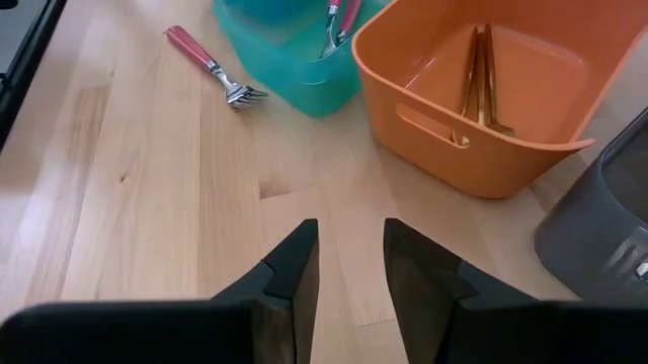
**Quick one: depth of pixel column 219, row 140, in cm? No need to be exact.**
~28 centimeters

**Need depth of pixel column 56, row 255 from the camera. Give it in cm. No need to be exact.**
~23 centimeters

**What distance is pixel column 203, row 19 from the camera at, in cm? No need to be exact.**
~38 centimeters

